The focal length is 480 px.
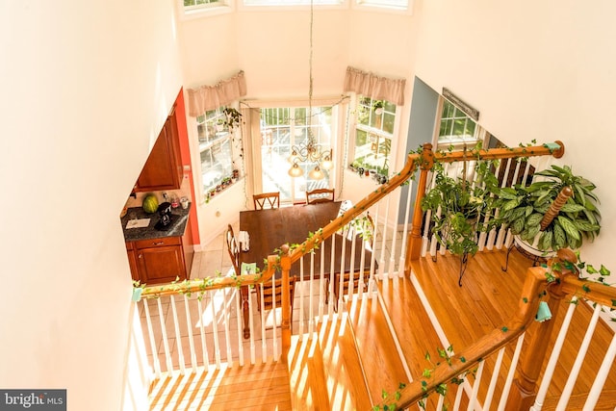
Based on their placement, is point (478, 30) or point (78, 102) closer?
point (78, 102)

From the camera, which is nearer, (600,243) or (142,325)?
(600,243)

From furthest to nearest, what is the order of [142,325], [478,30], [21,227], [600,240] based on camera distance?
1. [142,325]
2. [478,30]
3. [600,240]
4. [21,227]

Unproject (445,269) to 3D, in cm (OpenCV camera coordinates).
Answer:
(111, 52, 391)

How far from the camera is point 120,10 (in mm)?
3248

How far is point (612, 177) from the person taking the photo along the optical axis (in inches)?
123

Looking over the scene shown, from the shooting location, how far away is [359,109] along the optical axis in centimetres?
779

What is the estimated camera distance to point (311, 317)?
3.92m

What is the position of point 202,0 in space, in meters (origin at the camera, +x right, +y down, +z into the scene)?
(-1.39, -2.70, 6.34)

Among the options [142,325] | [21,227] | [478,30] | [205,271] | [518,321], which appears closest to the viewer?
[21,227]

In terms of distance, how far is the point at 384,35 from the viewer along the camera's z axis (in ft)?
22.2

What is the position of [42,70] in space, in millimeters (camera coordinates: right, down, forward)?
(-1119, -569, 2033)

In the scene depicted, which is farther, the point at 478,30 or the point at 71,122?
the point at 478,30

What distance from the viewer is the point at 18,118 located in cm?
180

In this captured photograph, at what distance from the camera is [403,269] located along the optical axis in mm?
4059

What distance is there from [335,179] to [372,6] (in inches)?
116

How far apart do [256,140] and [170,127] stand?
2.11 m

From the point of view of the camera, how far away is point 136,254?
20.3ft

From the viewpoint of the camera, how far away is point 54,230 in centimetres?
211

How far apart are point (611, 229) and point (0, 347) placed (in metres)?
3.39

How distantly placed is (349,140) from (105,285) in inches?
228

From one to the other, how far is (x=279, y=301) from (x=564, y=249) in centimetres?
396

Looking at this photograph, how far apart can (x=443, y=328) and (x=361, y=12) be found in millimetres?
5073
